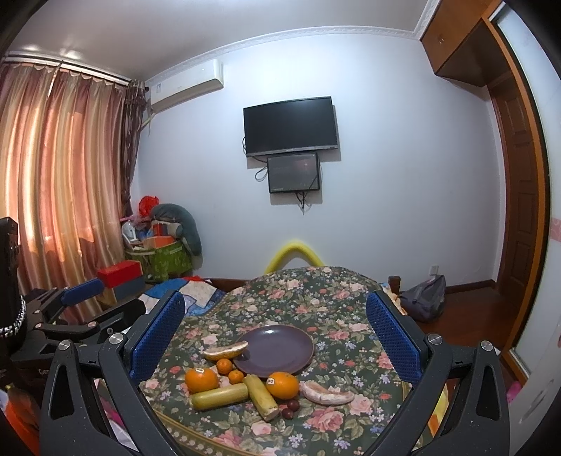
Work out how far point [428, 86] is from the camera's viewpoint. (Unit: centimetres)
The distance between the lens and point [428, 86] is 120.7 centimetres.
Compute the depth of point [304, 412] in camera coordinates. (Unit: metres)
From the lens, point [304, 412] is about 0.279 metres away.
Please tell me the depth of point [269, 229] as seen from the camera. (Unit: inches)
The depth of point [269, 229] is 70.8 inches.
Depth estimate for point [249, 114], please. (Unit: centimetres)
In this image, the depth of point [249, 114] is roughly 158.2 centimetres.
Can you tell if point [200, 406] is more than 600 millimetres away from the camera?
no
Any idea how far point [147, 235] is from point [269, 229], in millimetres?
From point [147, 235] to point [269, 229] it is 1099 millimetres.
